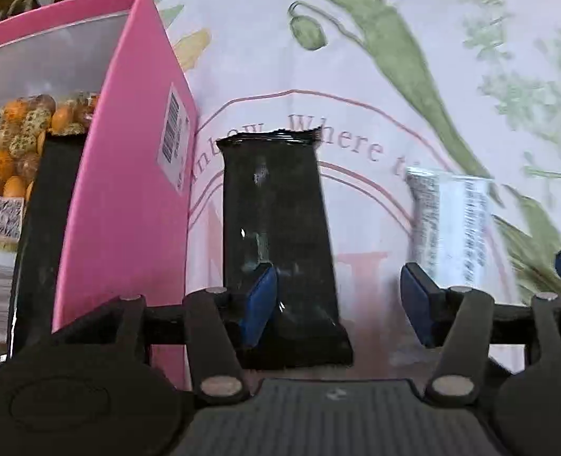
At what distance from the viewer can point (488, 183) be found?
0.665 ft

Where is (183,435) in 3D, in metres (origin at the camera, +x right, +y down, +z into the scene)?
(-0.016, 0.033, 0.056)

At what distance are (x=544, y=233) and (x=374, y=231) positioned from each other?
0.10m

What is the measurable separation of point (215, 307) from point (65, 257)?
0.05 m

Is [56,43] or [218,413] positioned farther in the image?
[56,43]

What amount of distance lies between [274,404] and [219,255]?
0.502 ft

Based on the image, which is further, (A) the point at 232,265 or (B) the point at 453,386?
(A) the point at 232,265

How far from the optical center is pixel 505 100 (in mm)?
222

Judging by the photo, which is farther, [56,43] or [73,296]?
[56,43]

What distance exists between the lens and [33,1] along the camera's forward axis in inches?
38.07

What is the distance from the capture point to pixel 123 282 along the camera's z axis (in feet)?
0.45

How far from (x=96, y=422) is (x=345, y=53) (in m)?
0.26

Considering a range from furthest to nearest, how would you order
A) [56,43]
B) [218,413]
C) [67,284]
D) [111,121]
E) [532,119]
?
[532,119] → [56,43] → [111,121] → [67,284] → [218,413]

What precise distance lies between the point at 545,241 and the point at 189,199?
0.669 ft

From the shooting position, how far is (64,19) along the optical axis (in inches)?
6.52

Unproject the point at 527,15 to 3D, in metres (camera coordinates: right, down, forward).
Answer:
(0.205, -0.176, 0.250)

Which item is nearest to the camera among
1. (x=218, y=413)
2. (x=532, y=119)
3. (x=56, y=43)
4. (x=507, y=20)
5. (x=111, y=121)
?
(x=218, y=413)

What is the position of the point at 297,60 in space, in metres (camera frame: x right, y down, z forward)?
(0.010, -0.112, 0.251)

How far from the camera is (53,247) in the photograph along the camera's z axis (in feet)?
0.48

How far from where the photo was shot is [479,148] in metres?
0.21

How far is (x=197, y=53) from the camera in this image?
26.7 cm

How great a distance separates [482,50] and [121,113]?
246mm

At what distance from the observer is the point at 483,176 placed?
0.671ft
